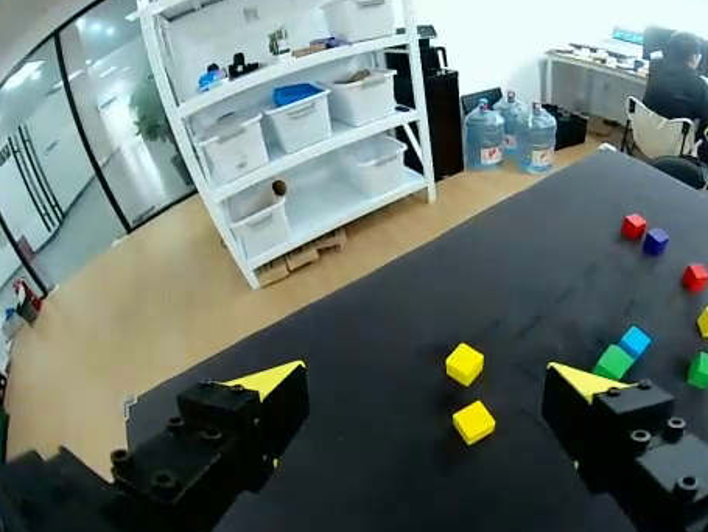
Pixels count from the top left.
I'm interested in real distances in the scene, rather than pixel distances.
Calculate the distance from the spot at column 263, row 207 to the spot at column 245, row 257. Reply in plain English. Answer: That's roughly 0.26 meters.
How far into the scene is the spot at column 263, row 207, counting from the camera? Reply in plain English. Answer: The camera is 1.50 meters from the spot at column 263, row 207.
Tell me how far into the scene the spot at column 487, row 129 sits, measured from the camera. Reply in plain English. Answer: I'd estimate 1.75 meters.
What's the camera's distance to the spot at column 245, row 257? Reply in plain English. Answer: It's roughly 1.56 meters from the lens.
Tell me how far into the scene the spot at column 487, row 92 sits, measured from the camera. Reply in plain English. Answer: Looks like 1.99 meters.
